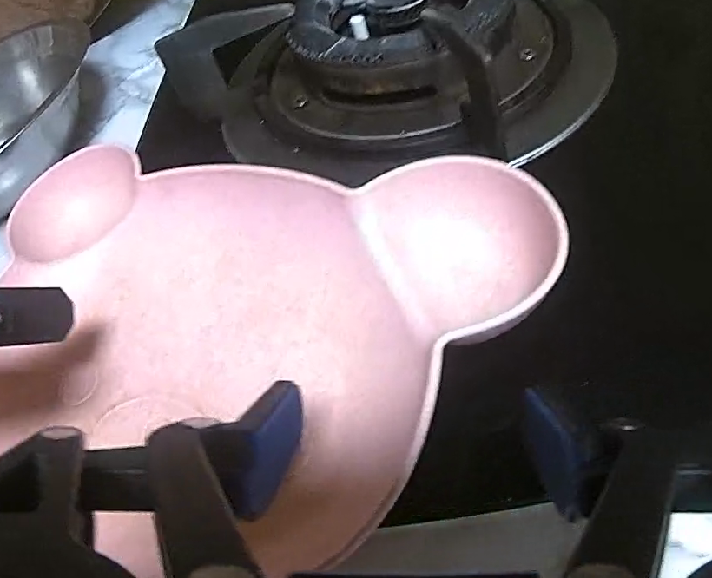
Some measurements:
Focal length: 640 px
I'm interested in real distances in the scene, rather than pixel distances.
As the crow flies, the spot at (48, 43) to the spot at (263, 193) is 26.5 cm.
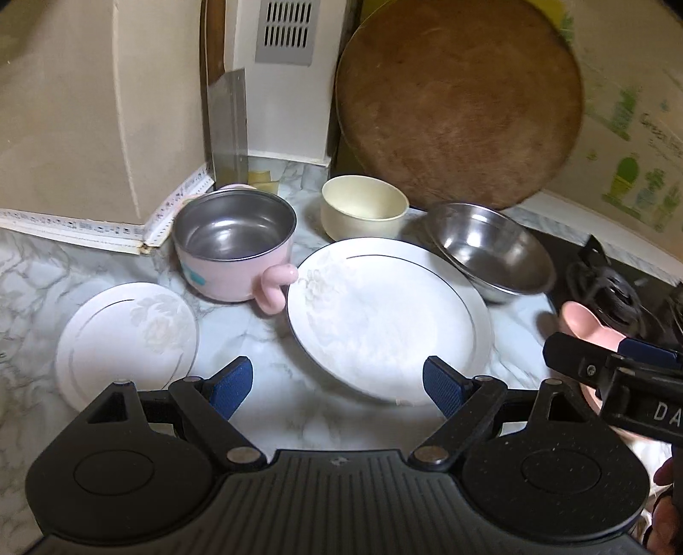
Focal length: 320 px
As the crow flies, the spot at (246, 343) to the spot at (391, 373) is 13.5 cm.
